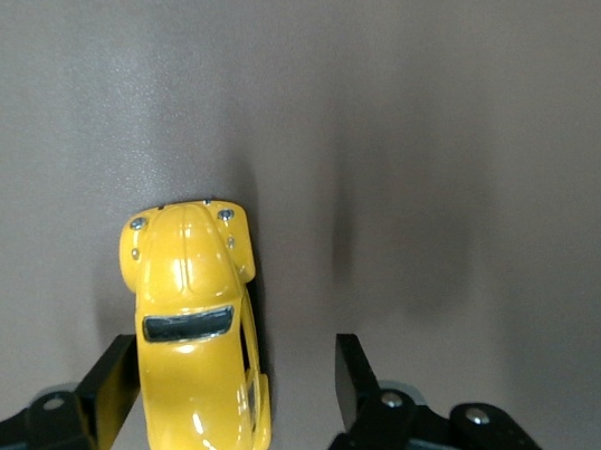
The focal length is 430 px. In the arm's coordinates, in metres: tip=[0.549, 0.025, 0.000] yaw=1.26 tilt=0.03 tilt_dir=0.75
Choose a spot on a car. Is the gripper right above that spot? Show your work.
Car: at (235, 393)
Spot straight below the gripper: (237, 350)
Error right in the image ≈ 0.000 m
Error up in the image ≈ -0.002 m
Image right, in the arm's axes = (cos(yaw), sin(yaw)) = (cos(1.26), sin(1.26)) = (0.306, 0.952)
Image up, in the arm's axes = (-sin(yaw), cos(yaw)) = (-0.952, 0.306)
Move = error right × image right + error up × image up = 0.000 × (0.306, 0.952) + (-0.002) × (-0.952, 0.306) = (0.002, -0.001) m
Target = tip + move = (0.549, 0.025) + (0.002, -0.001) = (0.551, 0.024) m
Distance to move = √(0.002² + (-0.001)²) = 0.002 m
Lined up (within 0.02 m)? 0.002 < 0.02, so yes
